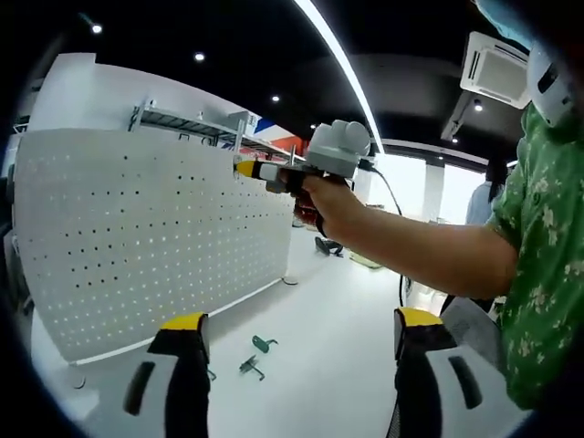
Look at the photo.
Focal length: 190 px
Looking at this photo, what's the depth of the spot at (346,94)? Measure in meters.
About 2.95m

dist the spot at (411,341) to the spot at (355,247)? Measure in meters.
About 0.16m

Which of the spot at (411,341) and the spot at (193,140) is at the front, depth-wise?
The spot at (411,341)

